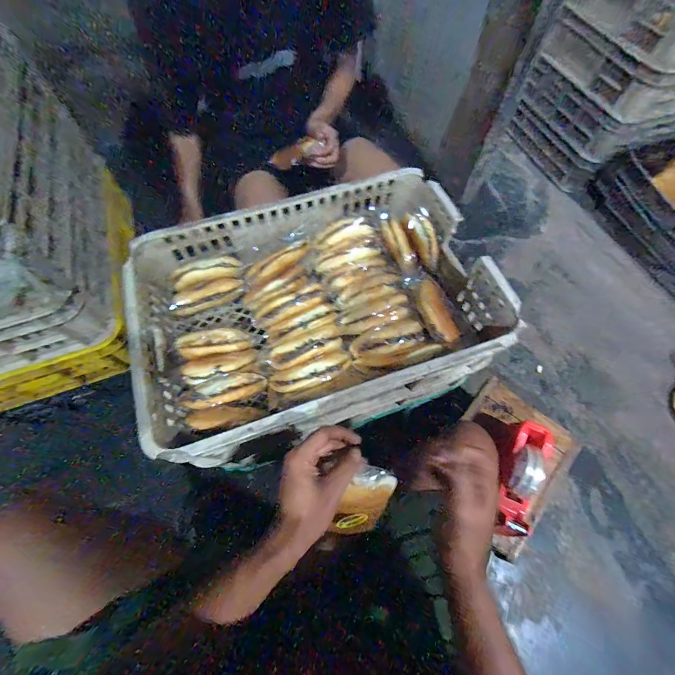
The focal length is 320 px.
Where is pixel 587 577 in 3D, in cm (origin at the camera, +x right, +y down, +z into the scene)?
(55.8, 53.8, 72.4)

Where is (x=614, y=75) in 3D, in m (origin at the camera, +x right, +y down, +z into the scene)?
(0.803, -0.761, 0.940)

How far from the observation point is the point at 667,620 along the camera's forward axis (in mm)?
690

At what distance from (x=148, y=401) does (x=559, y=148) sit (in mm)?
1446

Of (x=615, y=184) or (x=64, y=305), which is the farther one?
(x=615, y=184)

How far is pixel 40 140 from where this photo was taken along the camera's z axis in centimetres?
58.6

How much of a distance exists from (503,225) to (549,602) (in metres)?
1.059

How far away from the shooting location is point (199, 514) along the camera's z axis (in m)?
0.766

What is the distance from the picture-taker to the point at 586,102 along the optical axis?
102.4 cm

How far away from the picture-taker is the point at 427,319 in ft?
1.989

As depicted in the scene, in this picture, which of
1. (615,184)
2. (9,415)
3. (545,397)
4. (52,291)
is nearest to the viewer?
(52,291)

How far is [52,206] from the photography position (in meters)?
0.574

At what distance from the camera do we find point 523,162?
3.956 feet

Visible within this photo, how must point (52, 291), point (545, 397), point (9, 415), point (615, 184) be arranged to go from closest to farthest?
point (52, 291) < point (9, 415) < point (545, 397) < point (615, 184)

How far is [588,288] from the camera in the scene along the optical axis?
3.642 ft

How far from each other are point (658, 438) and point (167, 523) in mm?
1281

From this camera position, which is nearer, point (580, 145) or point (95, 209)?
point (95, 209)

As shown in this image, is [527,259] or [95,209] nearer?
[95,209]

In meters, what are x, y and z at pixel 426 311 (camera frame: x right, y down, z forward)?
(0.166, -0.049, 0.607)

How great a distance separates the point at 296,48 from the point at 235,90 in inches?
6.44

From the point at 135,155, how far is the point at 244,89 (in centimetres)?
33.9

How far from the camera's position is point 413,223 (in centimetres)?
67.3

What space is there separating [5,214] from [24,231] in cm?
2.7
